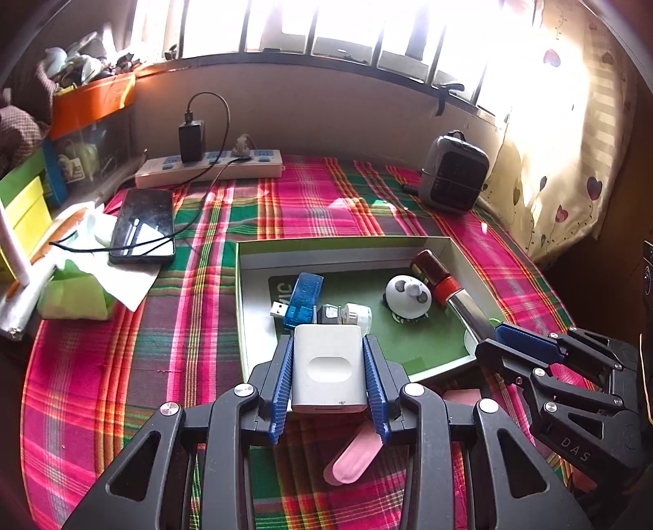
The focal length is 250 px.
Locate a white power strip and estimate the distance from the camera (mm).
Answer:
(234, 170), 351 mm

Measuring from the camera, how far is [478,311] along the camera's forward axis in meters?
0.15

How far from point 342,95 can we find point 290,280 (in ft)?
1.41

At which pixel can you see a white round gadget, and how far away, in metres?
(408,301), 0.221 metres

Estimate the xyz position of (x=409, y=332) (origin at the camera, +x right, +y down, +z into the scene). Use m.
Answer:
(0.076, 0.050, 0.215)

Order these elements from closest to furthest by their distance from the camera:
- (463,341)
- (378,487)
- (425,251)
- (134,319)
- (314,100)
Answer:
(378,487)
(134,319)
(463,341)
(425,251)
(314,100)

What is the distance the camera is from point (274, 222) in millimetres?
290

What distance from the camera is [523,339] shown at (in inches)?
5.10

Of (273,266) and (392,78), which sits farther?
(392,78)

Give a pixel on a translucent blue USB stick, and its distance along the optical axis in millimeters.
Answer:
(303, 300), 201 millimeters

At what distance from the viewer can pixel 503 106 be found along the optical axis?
0.43m

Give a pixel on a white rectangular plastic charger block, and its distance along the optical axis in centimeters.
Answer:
[327,369], 10.3 centimeters

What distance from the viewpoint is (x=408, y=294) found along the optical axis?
222 mm

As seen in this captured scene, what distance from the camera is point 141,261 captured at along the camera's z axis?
19.6 centimetres

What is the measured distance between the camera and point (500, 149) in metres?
0.46

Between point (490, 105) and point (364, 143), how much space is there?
39.4cm

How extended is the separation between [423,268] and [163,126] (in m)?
0.58

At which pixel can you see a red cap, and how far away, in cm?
(433, 271), 23.6 cm

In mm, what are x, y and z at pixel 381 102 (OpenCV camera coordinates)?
(121, -376, 438)

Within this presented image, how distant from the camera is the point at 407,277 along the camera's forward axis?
0.23m

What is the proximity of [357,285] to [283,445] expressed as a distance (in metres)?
0.16

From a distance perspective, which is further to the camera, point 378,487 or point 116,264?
point 116,264

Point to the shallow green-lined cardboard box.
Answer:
[433,369]
